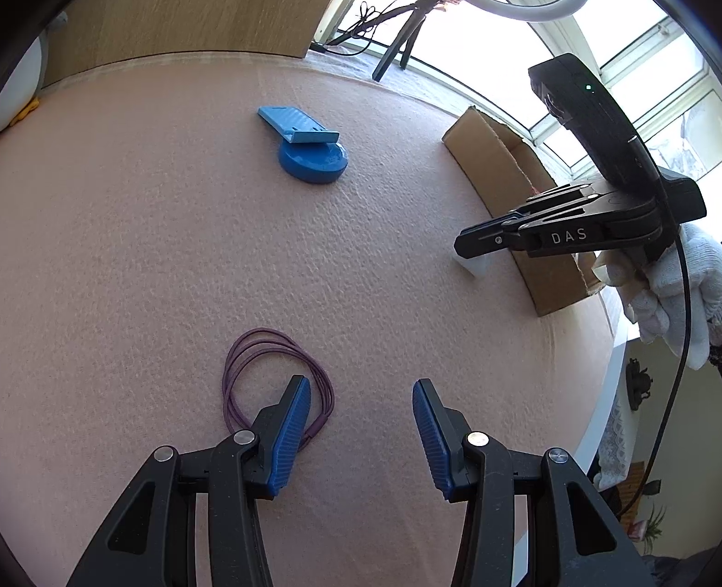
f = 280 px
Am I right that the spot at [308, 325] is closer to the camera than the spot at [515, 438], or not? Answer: yes
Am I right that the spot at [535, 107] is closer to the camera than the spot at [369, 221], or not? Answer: no
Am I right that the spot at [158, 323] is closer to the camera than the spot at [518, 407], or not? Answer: yes
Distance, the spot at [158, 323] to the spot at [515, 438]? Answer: 9.5 inches
